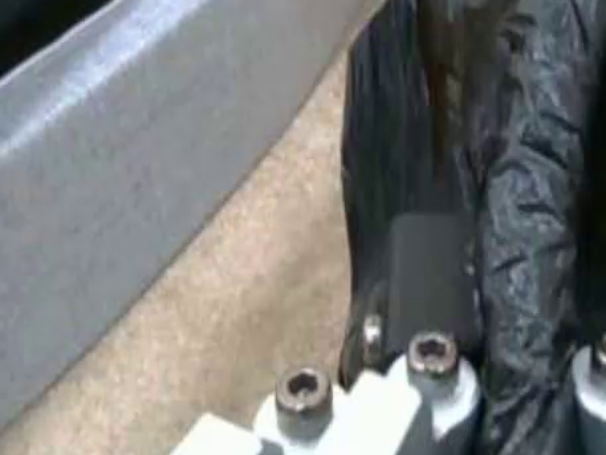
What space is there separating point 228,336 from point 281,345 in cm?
4.6

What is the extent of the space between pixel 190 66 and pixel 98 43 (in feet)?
0.239

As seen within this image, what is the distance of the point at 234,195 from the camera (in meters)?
0.645

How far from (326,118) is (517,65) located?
59.3 cm

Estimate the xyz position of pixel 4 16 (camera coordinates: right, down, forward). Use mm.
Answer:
(-187, -102, 452)

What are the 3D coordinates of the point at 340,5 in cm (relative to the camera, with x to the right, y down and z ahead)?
(4.2, -17.8, 69.4)

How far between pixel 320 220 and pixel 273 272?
61 millimetres

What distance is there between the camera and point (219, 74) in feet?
1.846

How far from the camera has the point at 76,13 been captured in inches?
19.23

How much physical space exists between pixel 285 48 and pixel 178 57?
135 mm

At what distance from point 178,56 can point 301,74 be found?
0.175 metres

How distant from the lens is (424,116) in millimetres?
140

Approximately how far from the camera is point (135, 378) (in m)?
0.562

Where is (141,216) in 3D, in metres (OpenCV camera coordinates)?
(-0.126, -0.007, 0.556)

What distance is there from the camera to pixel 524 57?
4.24 inches

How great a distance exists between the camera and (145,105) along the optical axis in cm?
51.3

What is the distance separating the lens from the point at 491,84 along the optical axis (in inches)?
4.45

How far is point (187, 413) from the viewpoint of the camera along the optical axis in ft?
1.776
